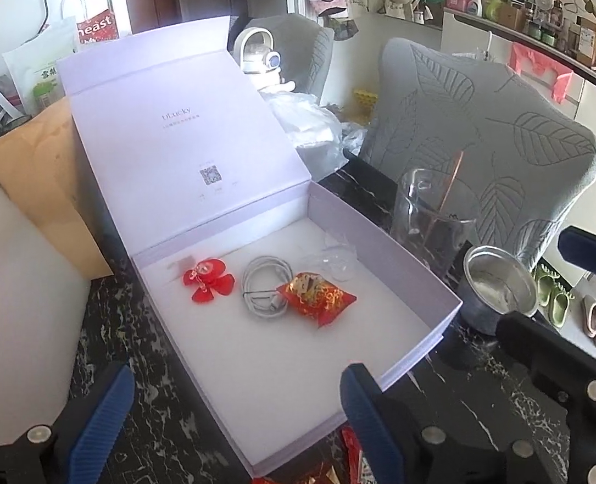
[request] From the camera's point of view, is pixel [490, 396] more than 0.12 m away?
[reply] Yes
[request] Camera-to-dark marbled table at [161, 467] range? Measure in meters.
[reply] 0.206
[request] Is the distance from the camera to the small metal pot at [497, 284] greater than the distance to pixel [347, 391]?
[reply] Yes
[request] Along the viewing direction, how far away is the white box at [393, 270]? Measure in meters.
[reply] 0.338
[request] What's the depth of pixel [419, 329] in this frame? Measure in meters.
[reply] 0.318
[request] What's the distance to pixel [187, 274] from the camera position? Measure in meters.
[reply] 0.339
